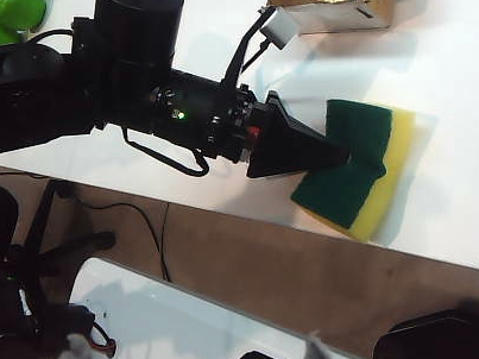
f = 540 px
Question: Looking at the image, are the gripper's fingertips to the left or to the right of the box at pixel [341, 10]? Format: JSON
Answer: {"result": "left"}

Question: Picture the gripper moving 20 cm forward the way it points: would its fingertips end up short of the sponge? Format: JSON
Answer: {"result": true}

Question: To reach the sponge in this image, which way should the box at pixel [341, 10] go vertically? Format: JSON
Answer: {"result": "down"}

